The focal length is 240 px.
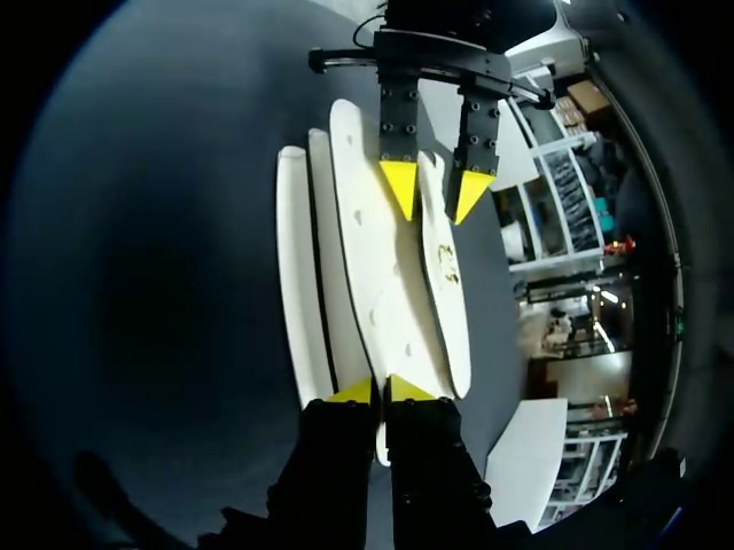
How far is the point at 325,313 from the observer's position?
0.474 feet

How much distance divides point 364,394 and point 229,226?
112 millimetres

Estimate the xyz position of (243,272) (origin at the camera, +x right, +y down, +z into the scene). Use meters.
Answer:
(-0.074, -0.007, 0.119)

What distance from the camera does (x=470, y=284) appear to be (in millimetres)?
341

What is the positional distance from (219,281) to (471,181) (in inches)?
6.20

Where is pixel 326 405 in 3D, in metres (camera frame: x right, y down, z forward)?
(-0.019, 0.044, 0.079)

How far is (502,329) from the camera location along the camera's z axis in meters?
0.447

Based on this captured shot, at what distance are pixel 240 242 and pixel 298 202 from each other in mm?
48

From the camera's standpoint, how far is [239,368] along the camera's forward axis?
107mm

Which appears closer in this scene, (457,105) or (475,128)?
(475,128)

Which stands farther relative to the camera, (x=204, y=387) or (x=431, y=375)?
(x=431, y=375)

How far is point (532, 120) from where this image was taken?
204.1 cm

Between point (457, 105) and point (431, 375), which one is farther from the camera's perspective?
point (457, 105)

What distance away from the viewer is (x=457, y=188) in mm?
141

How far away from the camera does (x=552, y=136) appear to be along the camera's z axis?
1880mm

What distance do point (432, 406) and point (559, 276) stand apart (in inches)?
102.73

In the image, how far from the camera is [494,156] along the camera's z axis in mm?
128

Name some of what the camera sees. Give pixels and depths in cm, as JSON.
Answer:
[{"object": "bag", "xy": [384, 275], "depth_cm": 12.3}]
